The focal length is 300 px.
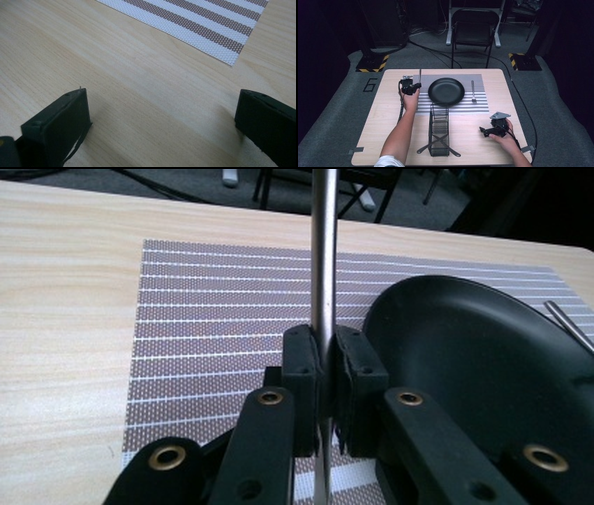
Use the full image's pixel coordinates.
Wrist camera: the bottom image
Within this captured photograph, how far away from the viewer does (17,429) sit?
0.432 ft

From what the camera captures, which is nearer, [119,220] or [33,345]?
[33,345]

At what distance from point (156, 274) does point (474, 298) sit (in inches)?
9.41

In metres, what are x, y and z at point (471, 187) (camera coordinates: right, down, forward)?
(1.228, -1.038, 2.098)

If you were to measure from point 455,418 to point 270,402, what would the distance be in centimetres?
16.0

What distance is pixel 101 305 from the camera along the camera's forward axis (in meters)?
0.18

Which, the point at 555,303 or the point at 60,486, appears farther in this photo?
the point at 555,303

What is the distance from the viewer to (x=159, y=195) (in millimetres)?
1251

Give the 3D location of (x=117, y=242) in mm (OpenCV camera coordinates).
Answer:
(-124, -66, 211)

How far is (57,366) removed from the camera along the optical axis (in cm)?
15.2

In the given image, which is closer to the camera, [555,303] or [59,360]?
[59,360]

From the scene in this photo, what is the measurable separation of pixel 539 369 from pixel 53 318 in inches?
12.80

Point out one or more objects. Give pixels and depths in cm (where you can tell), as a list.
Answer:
- fork (569,324)
- striped placemat (210,309): 19.7 cm
- black plate (476,364): 21.7 cm
- slim silver utensil (323,253)

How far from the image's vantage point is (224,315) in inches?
7.76

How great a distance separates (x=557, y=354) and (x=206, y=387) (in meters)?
0.26

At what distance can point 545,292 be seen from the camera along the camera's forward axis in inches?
12.86

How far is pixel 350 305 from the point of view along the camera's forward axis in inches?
9.21

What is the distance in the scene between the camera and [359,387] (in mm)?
77
